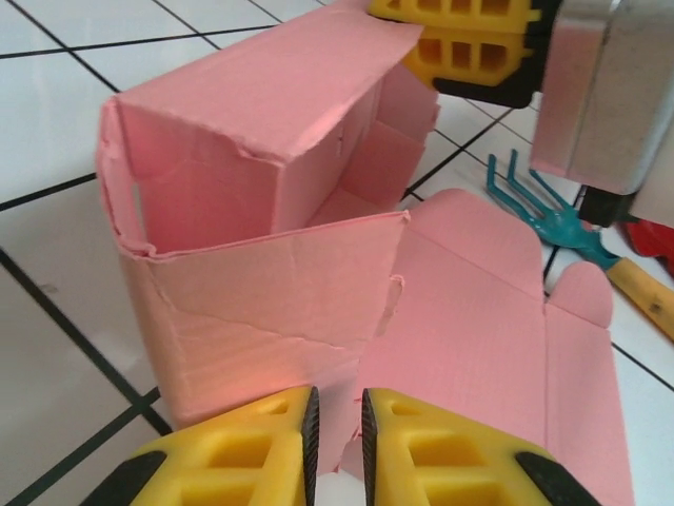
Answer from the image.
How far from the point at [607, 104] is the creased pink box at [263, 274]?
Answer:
That's roughly 77 mm.
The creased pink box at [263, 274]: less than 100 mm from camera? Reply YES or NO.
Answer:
YES
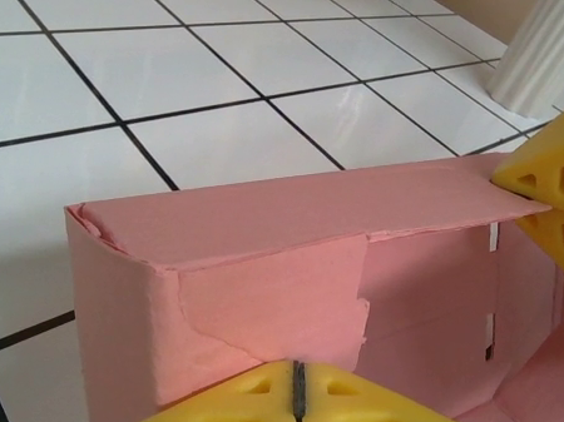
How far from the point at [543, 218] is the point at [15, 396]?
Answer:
That's roughly 167 mm.
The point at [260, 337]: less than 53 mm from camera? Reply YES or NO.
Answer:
NO
